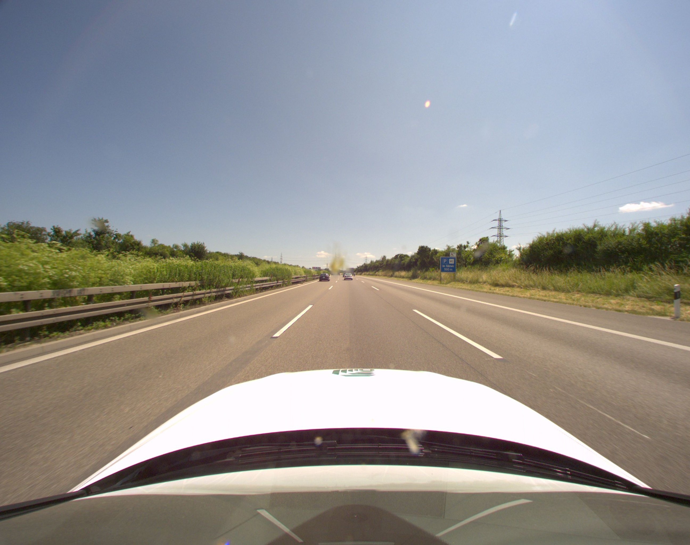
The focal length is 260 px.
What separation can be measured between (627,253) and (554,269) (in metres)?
4.81

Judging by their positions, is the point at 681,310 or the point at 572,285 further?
the point at 572,285

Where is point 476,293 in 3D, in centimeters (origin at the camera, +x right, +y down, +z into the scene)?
(893, 159, 1817)

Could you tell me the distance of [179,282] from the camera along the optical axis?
1063 centimetres

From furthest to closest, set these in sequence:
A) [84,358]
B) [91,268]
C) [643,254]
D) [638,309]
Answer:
[643,254] > [638,309] > [91,268] > [84,358]

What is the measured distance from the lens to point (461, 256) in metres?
39.0

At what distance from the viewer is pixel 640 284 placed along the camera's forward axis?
12406 mm

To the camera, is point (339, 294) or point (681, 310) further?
point (339, 294)

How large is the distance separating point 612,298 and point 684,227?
202 inches

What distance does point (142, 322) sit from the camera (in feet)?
25.0

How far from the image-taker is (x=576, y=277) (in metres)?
16.5

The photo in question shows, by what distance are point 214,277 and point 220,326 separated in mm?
5841

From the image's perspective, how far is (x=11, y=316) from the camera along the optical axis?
502 cm

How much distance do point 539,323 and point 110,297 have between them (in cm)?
1278

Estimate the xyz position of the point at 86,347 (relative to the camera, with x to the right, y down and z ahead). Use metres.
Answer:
(-5.58, 1.61, 5.47)

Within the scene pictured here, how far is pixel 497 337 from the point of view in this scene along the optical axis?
5.97 m

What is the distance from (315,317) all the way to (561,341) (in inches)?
262

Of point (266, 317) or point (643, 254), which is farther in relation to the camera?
point (643, 254)

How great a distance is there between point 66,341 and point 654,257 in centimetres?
2432

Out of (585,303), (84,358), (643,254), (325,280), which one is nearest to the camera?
(84,358)

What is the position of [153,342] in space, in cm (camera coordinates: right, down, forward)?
(-451, 161, 592)

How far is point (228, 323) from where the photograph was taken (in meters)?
8.00

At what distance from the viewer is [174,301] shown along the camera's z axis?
944 centimetres
